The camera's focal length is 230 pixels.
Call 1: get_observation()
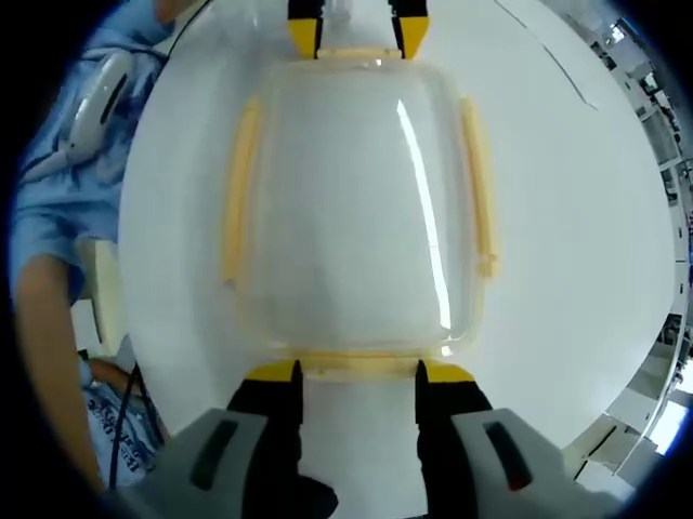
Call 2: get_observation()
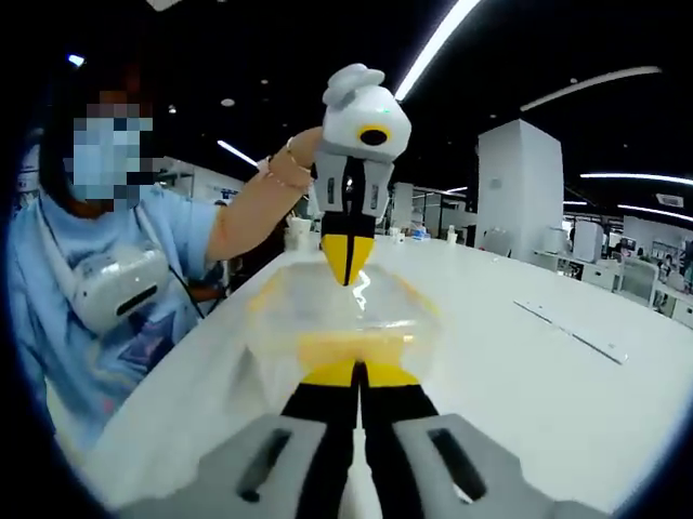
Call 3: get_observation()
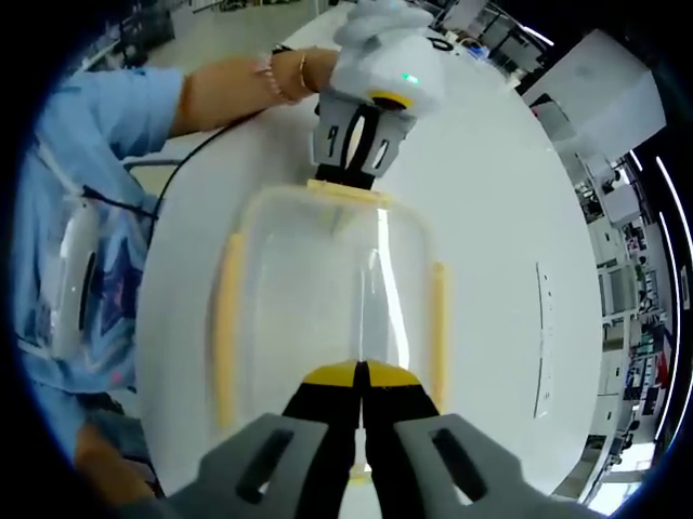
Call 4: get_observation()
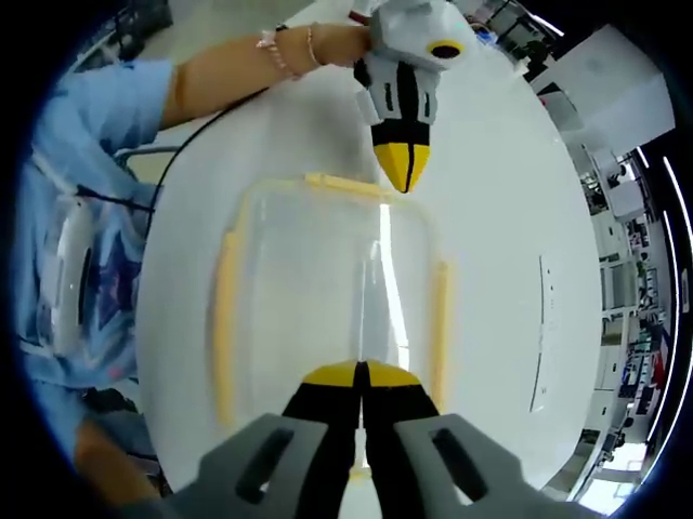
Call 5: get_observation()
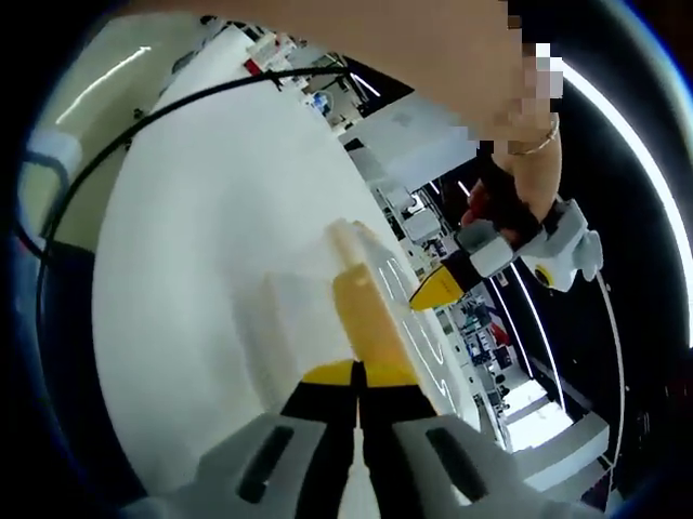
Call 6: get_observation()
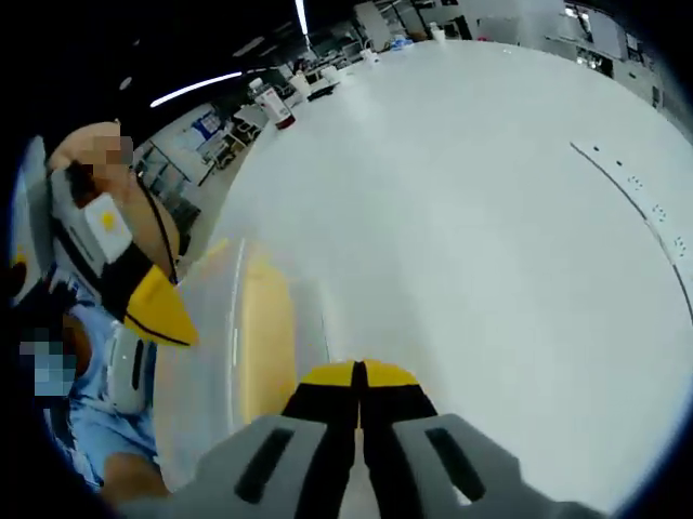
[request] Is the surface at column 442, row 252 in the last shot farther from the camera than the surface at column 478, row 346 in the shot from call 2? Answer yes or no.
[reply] No.
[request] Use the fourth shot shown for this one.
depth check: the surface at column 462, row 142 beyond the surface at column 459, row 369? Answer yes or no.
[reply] Yes.
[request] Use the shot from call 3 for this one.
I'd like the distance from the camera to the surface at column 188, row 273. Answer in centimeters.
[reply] 17.3
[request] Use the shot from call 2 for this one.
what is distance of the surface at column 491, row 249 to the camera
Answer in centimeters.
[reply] 178.9
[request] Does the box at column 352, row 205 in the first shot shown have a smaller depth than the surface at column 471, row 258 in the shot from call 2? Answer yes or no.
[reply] Yes.
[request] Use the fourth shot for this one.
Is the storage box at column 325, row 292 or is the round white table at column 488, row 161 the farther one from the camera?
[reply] round white table
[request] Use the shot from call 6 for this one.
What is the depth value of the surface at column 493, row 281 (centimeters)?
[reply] 12.8
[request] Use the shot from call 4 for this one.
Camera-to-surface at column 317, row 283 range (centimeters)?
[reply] 20.4
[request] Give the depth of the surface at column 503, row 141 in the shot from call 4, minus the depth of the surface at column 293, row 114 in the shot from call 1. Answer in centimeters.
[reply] 24.9
